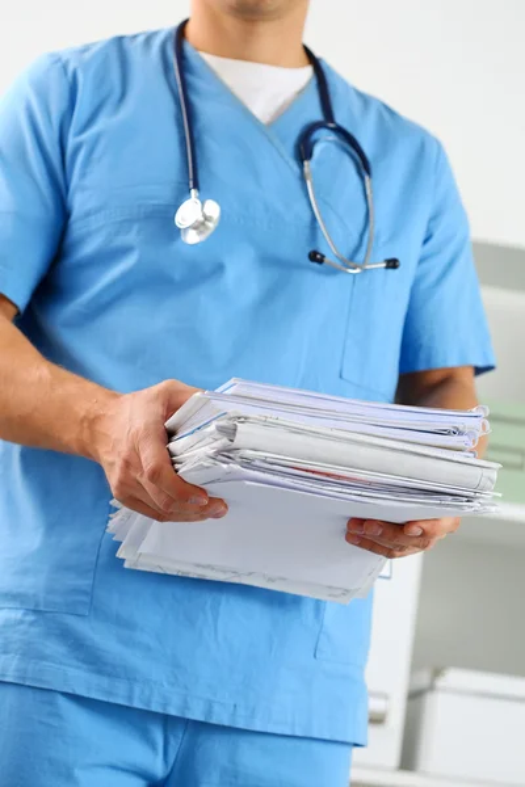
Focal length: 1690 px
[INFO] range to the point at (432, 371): 73.3 in.
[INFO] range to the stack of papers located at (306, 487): 52.3 in.
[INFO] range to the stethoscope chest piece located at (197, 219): 65.7 in.
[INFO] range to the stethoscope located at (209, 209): 66.0 in.
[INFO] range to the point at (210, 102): 70.2 in.
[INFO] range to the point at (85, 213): 66.8 in.
